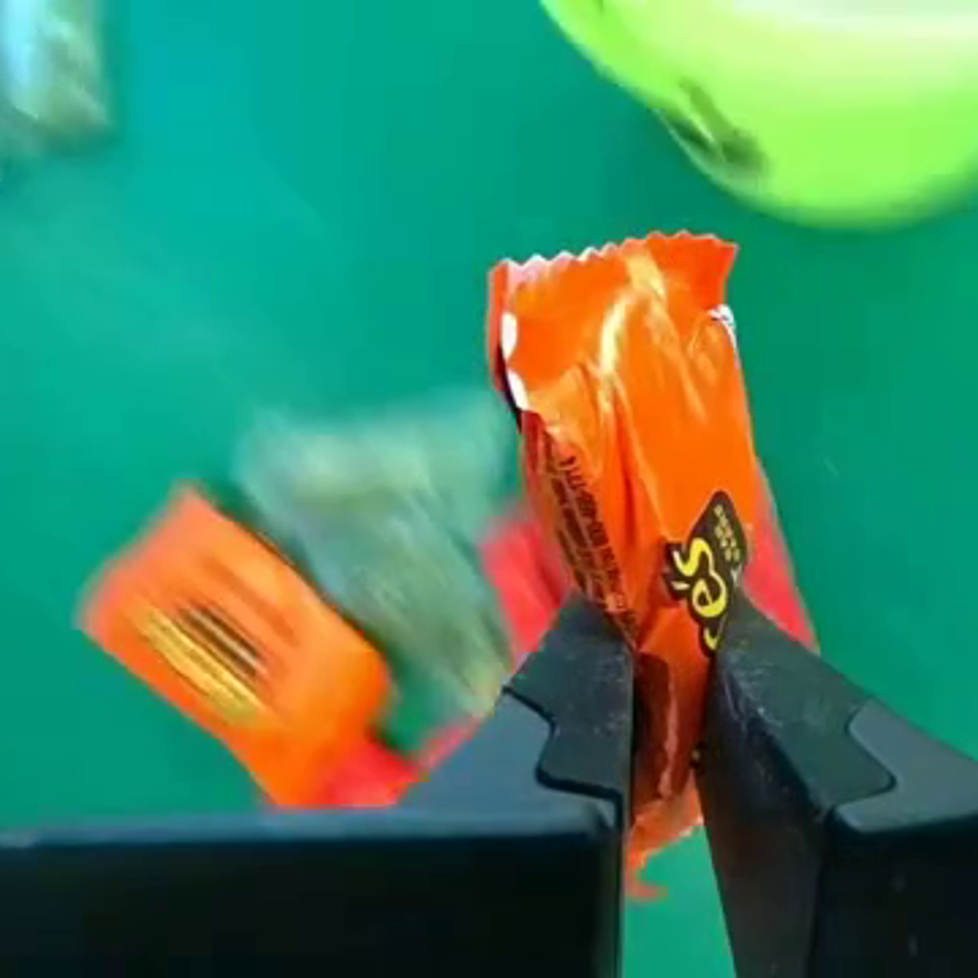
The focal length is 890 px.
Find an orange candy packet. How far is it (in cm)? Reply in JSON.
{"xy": [612, 327], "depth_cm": 8.9}
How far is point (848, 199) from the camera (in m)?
0.228
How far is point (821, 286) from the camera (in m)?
0.233
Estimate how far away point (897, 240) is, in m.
0.230
